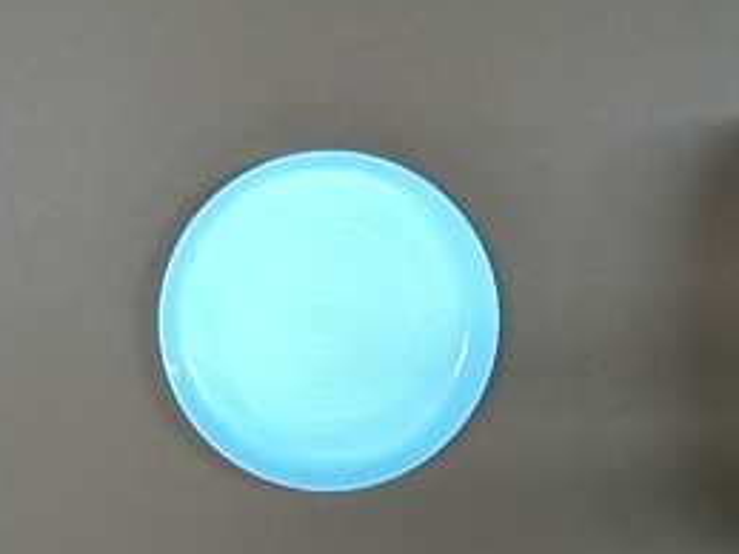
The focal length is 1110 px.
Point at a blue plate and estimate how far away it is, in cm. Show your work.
Pixel: (329, 324)
Edge pixels: (158, 321), (500, 321)
Size in the image = 500 - 158 = 342 px
Real size ≈ 18.8 cm
Depth = focal length · real size / size in the image = 1110 · 18.8 / 342 = 61.0 cm
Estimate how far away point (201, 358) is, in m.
0.615
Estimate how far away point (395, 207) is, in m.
0.611
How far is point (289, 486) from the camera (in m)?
0.608
